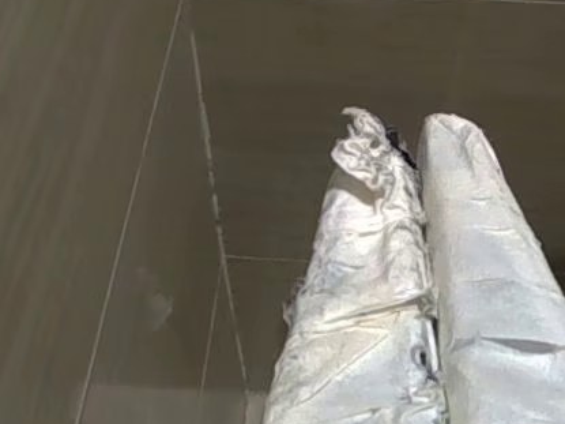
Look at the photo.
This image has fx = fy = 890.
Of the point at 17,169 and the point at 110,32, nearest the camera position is the point at 17,169.
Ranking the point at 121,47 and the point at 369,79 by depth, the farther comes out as the point at 369,79.
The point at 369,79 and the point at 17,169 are 14.1 in apart.
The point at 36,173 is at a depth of 12.4 in.
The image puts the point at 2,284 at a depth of 11.4 in.
